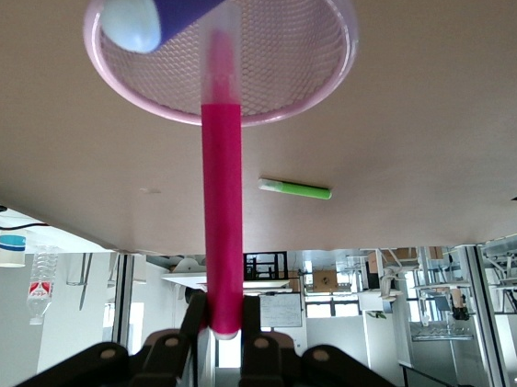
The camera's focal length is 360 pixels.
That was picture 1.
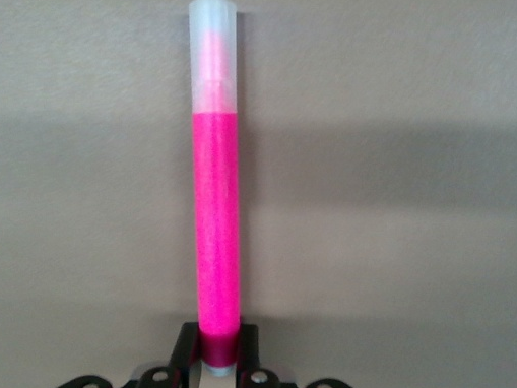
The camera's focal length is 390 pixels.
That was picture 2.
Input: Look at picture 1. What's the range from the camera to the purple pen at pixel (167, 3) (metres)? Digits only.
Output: 0.09
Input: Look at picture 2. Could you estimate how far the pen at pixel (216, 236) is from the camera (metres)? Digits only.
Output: 0.13
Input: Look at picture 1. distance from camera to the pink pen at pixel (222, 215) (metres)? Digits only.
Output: 0.13
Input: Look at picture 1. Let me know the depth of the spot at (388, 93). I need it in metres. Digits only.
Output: 0.31
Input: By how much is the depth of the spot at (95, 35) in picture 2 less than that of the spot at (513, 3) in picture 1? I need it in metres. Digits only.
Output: 0.08
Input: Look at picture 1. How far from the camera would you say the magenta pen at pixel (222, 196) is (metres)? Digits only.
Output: 0.13
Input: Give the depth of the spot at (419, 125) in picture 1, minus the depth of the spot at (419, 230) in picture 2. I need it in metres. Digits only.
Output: 0.23
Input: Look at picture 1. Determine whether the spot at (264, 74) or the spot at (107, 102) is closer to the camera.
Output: spot at (264, 74)
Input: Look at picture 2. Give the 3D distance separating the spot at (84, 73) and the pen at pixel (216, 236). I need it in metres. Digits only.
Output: 0.08
